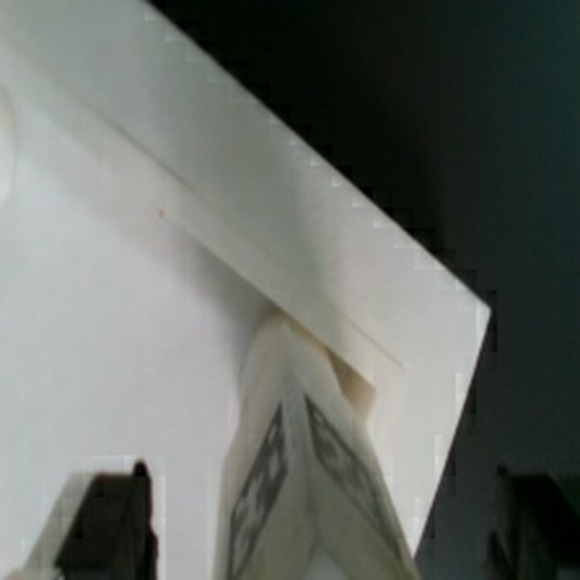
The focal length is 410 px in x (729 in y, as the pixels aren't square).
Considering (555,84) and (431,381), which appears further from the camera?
(555,84)

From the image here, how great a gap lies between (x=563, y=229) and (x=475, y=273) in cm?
3.5

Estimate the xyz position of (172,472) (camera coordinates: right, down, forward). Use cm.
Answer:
(-4.4, 3.8, 14.6)

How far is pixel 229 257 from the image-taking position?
114 mm

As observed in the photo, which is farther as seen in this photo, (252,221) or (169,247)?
(169,247)

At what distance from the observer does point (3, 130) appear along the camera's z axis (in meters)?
0.126

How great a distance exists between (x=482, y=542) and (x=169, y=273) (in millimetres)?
135

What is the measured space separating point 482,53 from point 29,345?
0.536 ft

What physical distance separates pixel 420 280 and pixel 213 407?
0.075m

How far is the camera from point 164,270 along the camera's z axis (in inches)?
5.42

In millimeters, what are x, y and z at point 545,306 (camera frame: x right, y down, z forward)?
(95, 5, 155)

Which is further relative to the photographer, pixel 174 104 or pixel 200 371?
pixel 200 371

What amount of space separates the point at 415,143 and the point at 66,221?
11.8 cm

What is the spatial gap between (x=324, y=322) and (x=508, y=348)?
82 millimetres

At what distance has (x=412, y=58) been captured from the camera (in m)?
0.140

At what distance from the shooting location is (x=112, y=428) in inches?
5.60

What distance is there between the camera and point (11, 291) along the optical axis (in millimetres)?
134

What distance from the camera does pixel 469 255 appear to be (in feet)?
0.492

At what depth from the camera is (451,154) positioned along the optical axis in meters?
0.145

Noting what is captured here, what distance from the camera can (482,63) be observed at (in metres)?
0.142

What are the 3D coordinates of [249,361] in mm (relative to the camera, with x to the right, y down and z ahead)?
(-15, 14, 136)
